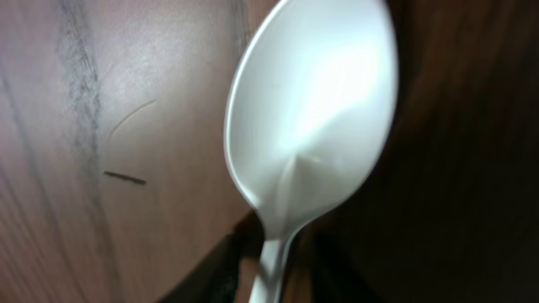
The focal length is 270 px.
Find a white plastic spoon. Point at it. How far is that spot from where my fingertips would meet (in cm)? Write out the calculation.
Where the fingertips would meet: pixel (268, 249), depth ≈ 9.5 cm
White plastic spoon: pixel (313, 97), depth ≈ 6.7 cm
Ahead = object depth − fingertip depth = 6.7 − 9.5 = -2.8 cm
Right of the fingertips ≈ 1.1 cm
Down from the fingertips ≈ -4.7 cm
Total distance = √(ahead² + right² + down²) = √((-2.8)² + 1.1² + (-4.7)²) = 5.6 cm
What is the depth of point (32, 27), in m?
0.070
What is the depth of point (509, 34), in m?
0.062
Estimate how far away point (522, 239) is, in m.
0.086
